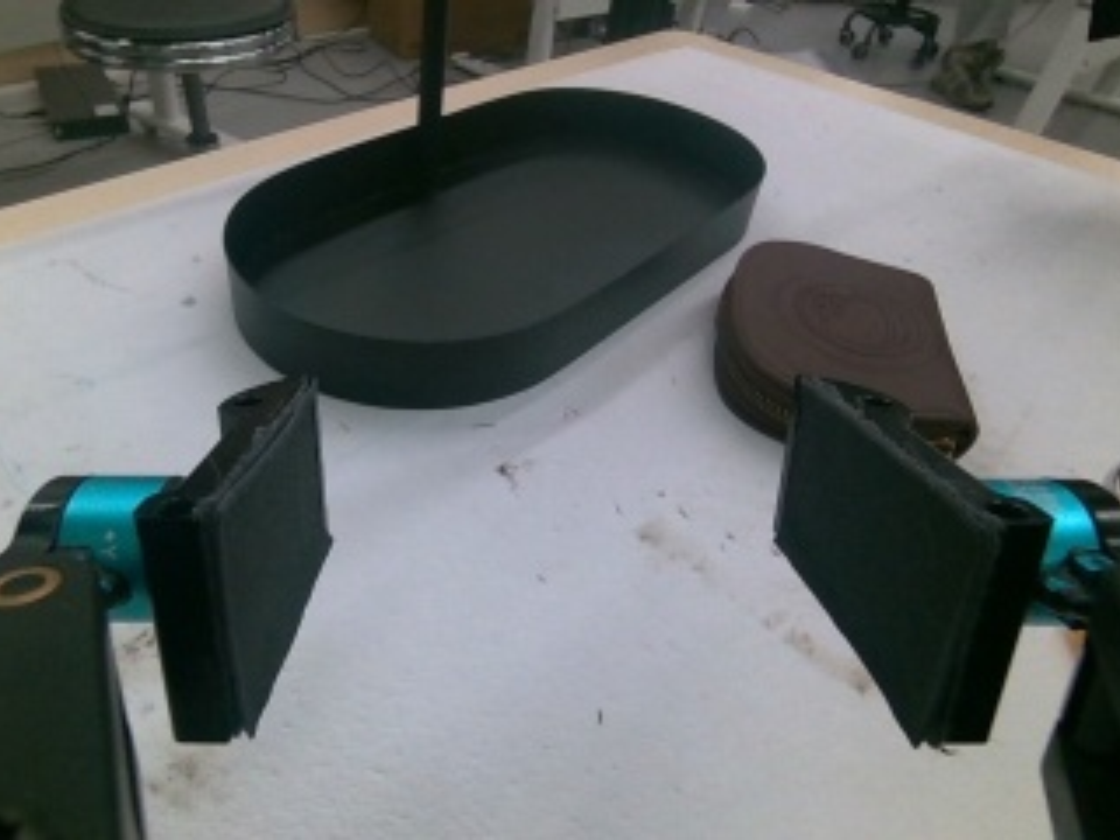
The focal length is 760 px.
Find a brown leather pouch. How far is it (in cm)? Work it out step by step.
Position in the image: (827, 316)
Edge pixels: (719, 331), (952, 358)
Apparent size = sqrt((952 - 719)**2 + (358 - 331)**2) = 235 px
Physical size ~ 8.4 cm
Distance from the camera = focal length * physical size / apparent size = 760 * 8.4 / 235 = 27.2 cm
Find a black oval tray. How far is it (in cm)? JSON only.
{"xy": [453, 250], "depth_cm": 35.5}
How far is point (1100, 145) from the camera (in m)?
2.372
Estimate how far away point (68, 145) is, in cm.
183.6
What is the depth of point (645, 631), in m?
0.208
